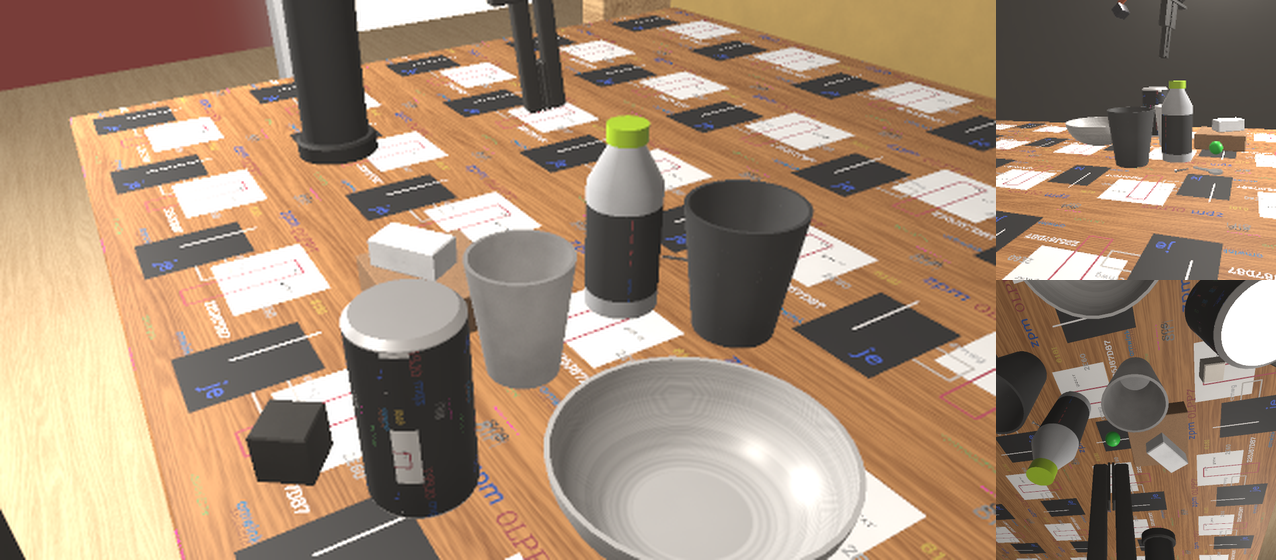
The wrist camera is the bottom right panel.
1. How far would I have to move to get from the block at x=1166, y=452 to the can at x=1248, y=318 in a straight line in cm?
20.2
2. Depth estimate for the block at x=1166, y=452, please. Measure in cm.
30.9
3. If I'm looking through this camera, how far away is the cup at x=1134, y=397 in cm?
29.6
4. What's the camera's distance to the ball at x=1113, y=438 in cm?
33.9
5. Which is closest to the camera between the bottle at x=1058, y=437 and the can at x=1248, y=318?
can
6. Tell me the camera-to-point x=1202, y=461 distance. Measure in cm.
39.9
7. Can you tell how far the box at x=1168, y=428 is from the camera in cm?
31.5
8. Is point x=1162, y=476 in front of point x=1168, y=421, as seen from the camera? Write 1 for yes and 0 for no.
0
